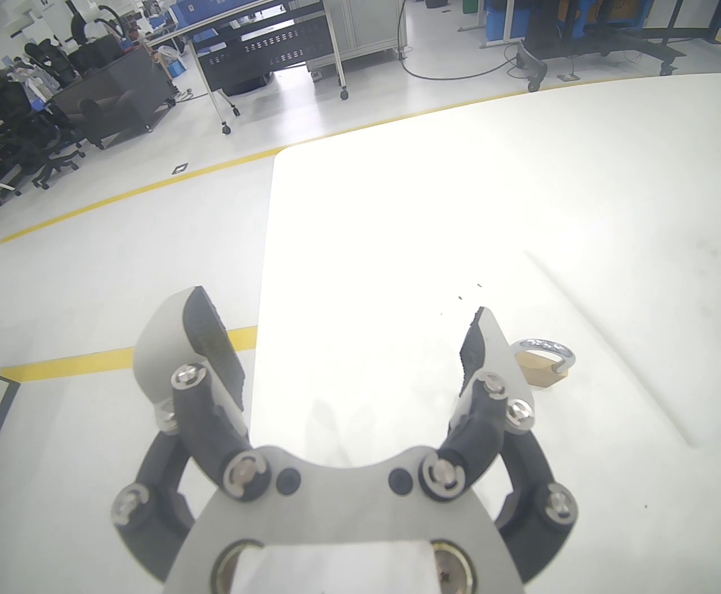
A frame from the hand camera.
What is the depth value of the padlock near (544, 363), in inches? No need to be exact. 7 in
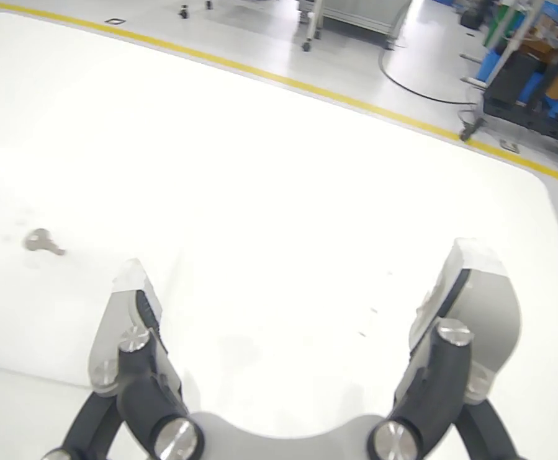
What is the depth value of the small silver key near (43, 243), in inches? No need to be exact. 9 in
